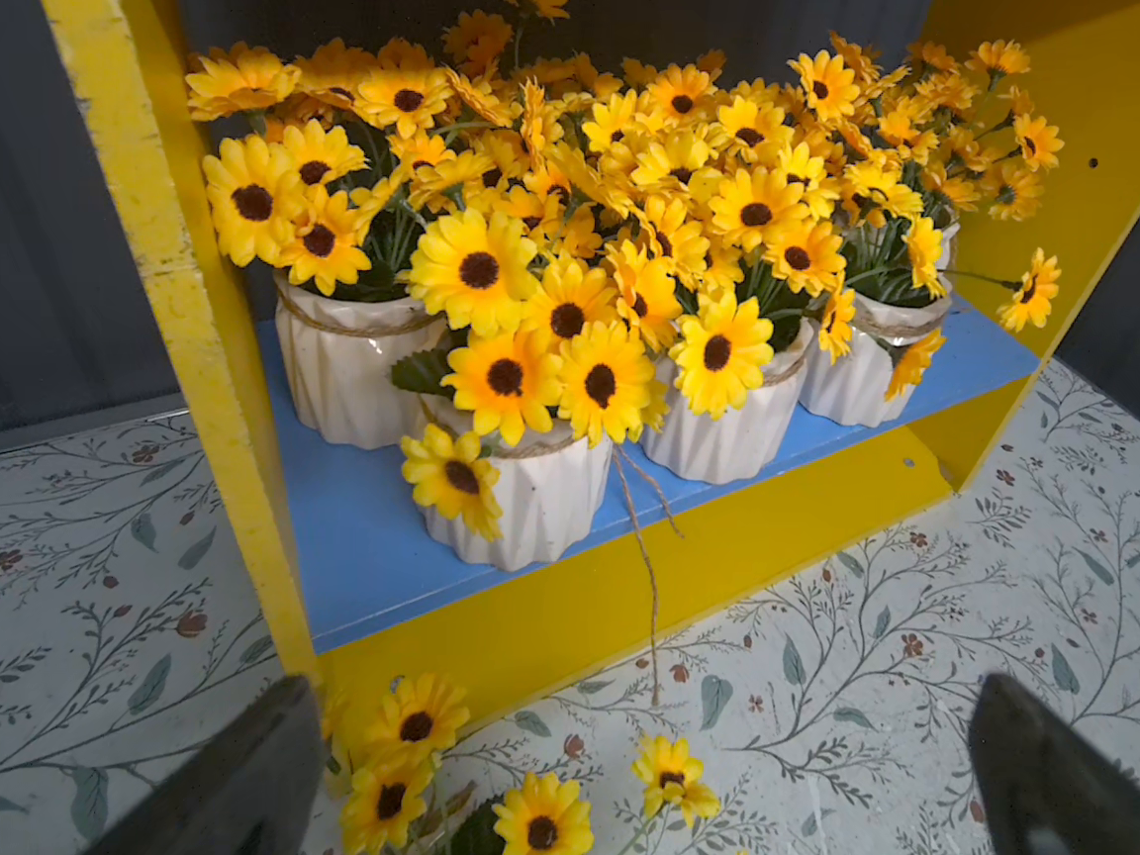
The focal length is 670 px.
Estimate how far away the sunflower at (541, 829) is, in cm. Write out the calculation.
Real size ≈ 3.2 cm
Edge pixels: (499, 834), (590, 825)
Apparent size = sqrt((590 - 499)^2 + (834 - 825)^2) = 91 px
Depth = focal length * real size / apparent size = 670 * 3.2 / 91 = 23.6 cm
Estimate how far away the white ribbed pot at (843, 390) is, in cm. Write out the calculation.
Real size ≈ 7.5 cm
Edge pixels: (839, 422), (890, 305)
Apparent size = sqrt((890 - 839)^2 + (422 - 305)^2) = 128 px
Depth = focal length * real size / apparent size = 670 * 7.5 / 128 = 39.3 cm
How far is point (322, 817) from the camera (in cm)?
33.6
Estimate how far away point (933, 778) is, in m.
0.39
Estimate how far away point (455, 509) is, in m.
0.20
